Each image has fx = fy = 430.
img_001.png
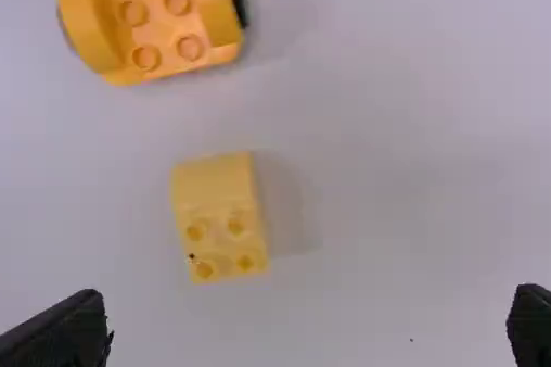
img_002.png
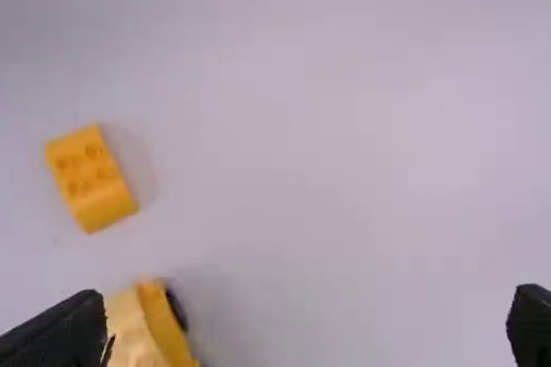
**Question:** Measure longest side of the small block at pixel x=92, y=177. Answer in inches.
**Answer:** Around 2.3 inches

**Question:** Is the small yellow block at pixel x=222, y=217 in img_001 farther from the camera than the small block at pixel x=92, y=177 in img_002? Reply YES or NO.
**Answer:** NO

